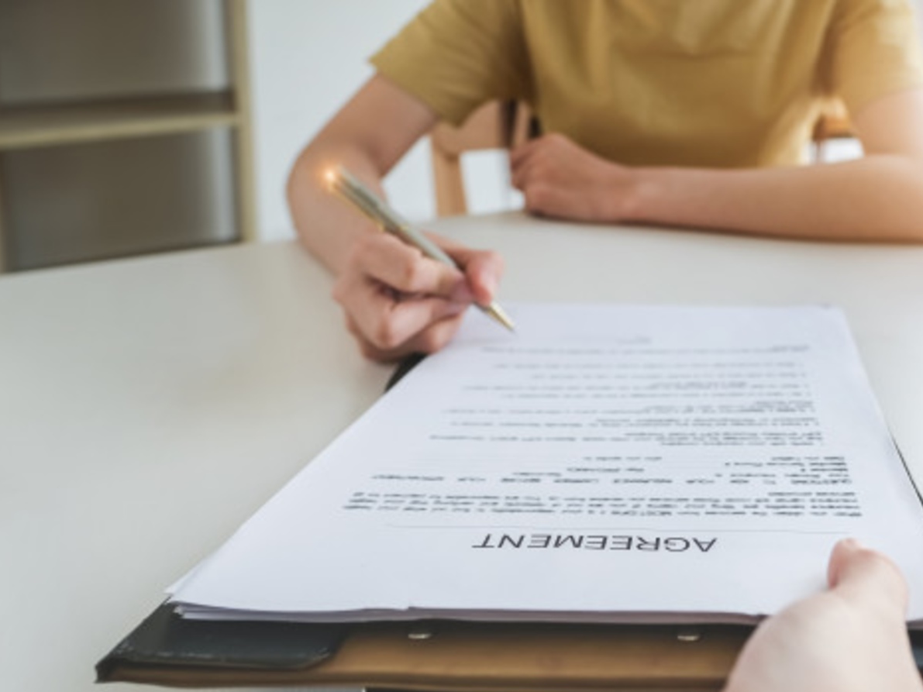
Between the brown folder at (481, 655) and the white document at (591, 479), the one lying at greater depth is the white document.
